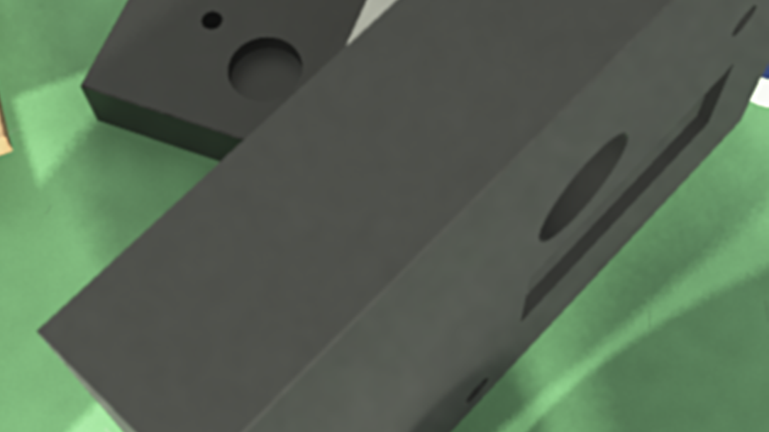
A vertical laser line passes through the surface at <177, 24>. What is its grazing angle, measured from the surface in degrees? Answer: Roughly 90 degrees.
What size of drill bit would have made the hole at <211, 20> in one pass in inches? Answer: Roughly 0.3 inches.
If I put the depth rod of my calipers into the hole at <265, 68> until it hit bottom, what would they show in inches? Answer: Roughly 0.3 inches.
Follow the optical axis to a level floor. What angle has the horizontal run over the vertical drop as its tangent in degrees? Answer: Roughly 25 degrees.
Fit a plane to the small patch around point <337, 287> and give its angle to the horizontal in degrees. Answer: Roughly 0 degrees.
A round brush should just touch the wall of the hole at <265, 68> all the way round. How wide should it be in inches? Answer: Roughly 1.0 inches.
